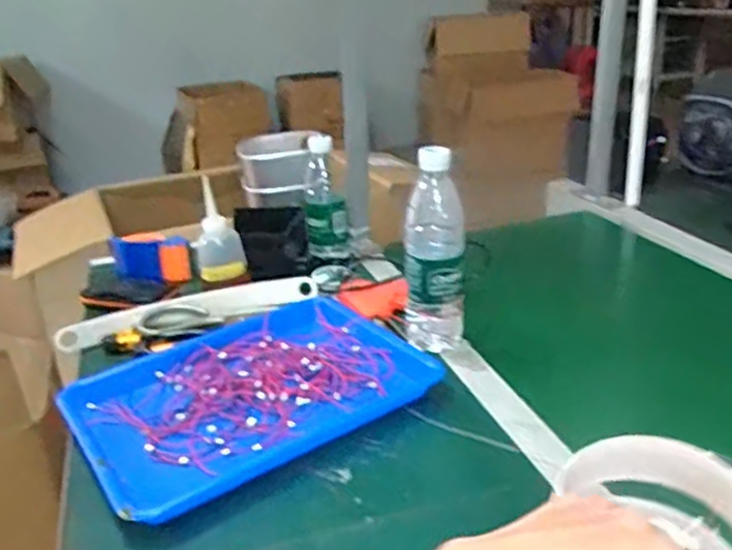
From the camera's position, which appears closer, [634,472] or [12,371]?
[634,472]

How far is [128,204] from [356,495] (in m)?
1.083

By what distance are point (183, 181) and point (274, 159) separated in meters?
0.591

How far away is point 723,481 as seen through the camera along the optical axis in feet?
1.367

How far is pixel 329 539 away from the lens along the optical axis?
538 mm

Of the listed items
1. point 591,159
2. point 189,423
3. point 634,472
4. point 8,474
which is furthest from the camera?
point 8,474

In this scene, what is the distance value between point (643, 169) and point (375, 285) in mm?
536

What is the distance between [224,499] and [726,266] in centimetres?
75.7

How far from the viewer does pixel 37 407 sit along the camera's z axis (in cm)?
130.2

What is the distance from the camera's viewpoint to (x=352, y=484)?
23.62 inches

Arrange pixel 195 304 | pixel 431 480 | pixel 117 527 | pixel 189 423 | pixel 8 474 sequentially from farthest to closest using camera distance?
pixel 8 474
pixel 195 304
pixel 189 423
pixel 431 480
pixel 117 527

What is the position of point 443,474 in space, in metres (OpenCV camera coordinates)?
(0.068, 0.176, 0.613)

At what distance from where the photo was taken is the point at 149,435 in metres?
0.673

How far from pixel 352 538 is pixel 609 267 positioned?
2.698 feet

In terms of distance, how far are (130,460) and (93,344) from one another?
0.863ft

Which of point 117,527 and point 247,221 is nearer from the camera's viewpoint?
point 117,527

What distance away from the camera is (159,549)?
0.533 m

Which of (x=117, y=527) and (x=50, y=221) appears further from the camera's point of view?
(x=50, y=221)

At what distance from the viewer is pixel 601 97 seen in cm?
111.6

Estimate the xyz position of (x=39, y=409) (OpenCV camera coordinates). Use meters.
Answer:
(-0.614, 0.254, 1.305)

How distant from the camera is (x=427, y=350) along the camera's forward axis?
30.53 inches

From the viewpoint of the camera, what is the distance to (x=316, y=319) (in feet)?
2.723

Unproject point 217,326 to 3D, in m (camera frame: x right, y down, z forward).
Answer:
(-0.179, 0.062, 0.836)
